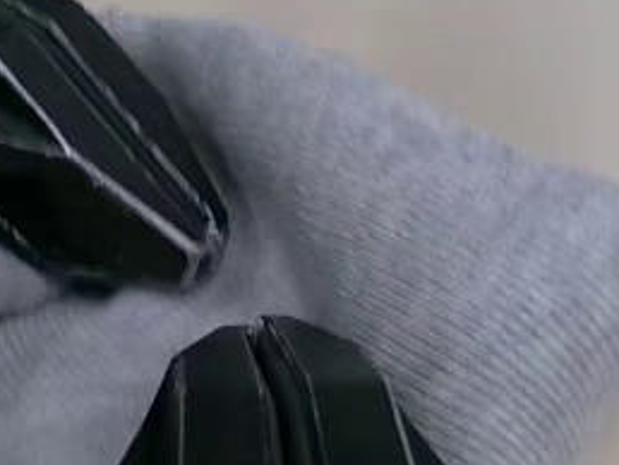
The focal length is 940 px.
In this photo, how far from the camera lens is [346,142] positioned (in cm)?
10.8

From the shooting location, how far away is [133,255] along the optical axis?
98 millimetres

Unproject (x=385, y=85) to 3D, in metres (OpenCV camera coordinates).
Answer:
(0.009, -0.017, 0.117)

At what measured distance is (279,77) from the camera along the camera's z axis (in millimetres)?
115

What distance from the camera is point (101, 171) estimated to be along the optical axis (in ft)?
0.320

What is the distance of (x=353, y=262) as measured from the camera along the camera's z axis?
0.102m

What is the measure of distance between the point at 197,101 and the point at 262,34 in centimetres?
1.1

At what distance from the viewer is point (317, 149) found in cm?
10.9

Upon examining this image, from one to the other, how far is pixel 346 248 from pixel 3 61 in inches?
1.64

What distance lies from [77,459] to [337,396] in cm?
3.9

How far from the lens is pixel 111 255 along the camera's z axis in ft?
0.327

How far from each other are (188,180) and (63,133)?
1.4 centimetres

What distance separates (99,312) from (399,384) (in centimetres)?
3.8

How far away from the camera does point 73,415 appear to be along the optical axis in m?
0.104

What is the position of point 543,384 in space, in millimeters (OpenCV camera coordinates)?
(22, 14, 90)

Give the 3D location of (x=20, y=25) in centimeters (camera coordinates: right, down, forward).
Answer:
(-3.3, -2.3, 10.5)

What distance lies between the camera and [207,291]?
112 millimetres
